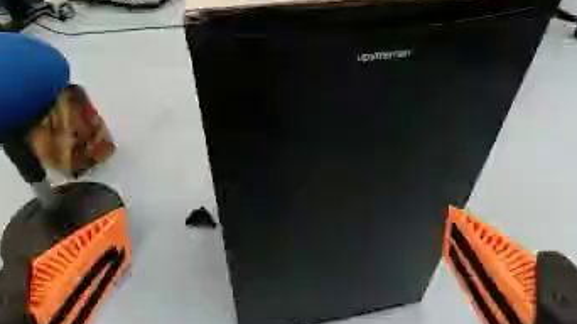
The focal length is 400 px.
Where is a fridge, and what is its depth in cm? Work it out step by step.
Location: (343, 149)
Edges: (204, 132), (524, 78)
Span in pixels = sqrt((524 - 204)^2 + (132 - 78)^2) = 325 px
True span ≈ 45.1 cm
Distance from the camera = focal length * true span / span in pixels = 400 * 45.1 / 325 = 55.5 cm
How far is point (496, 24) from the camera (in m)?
0.500
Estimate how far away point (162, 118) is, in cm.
156.0
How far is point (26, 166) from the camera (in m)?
0.884
